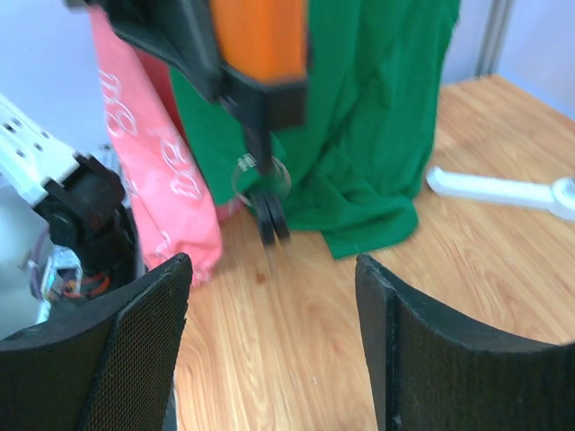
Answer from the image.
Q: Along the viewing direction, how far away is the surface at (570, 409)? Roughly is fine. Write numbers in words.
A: Forty millimetres
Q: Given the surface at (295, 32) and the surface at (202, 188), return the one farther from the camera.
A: The surface at (202, 188)
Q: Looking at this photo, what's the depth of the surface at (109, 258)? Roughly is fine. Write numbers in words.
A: Four hundred eighty-four millimetres
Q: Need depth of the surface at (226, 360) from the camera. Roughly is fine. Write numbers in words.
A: Four hundred ten millimetres
